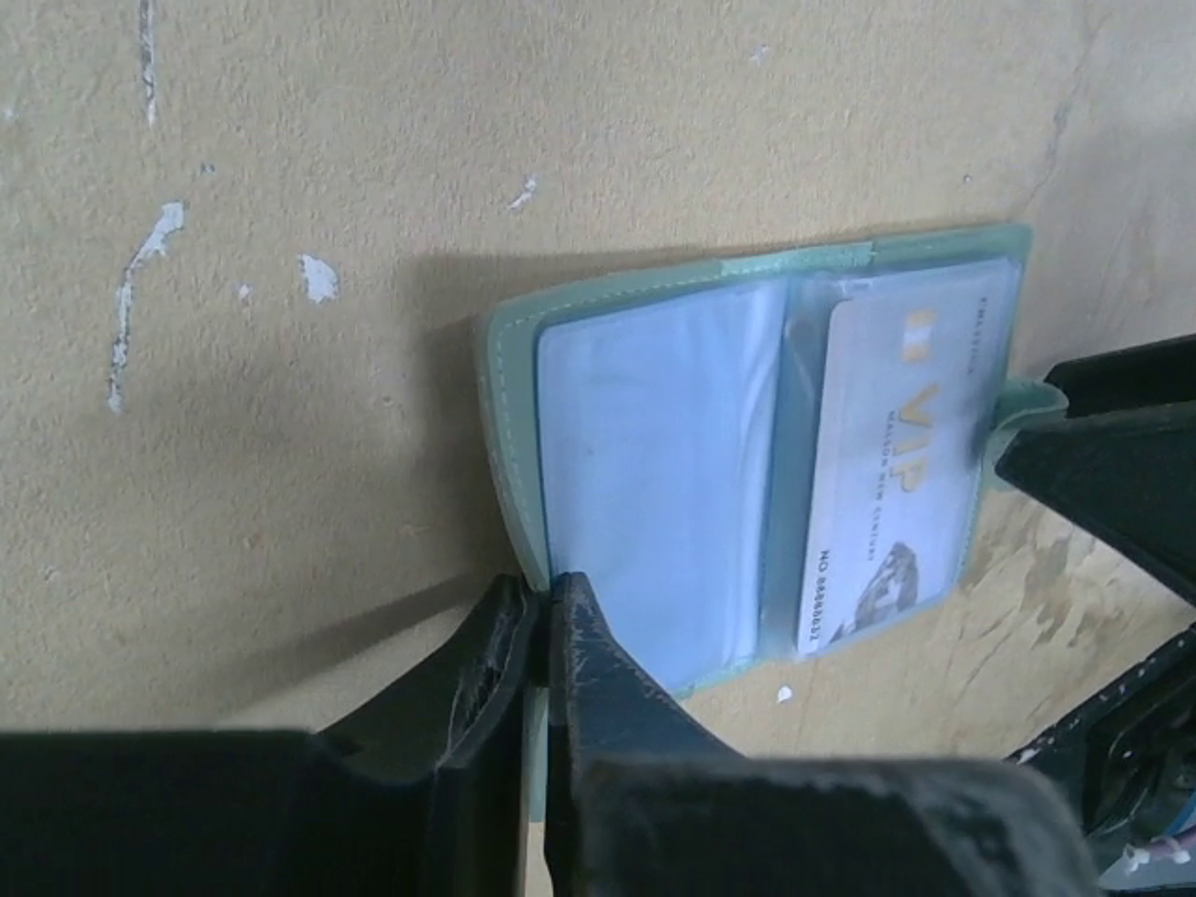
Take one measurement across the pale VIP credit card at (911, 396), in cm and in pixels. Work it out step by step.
Actual size ≈ 8.7 cm
Edges: (879, 622), (929, 271)
Apparent size = √((929 - 879)² + (622 - 271)²) = 355 px
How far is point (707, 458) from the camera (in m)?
0.163
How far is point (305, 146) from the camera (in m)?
0.115
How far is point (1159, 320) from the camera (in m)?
0.260
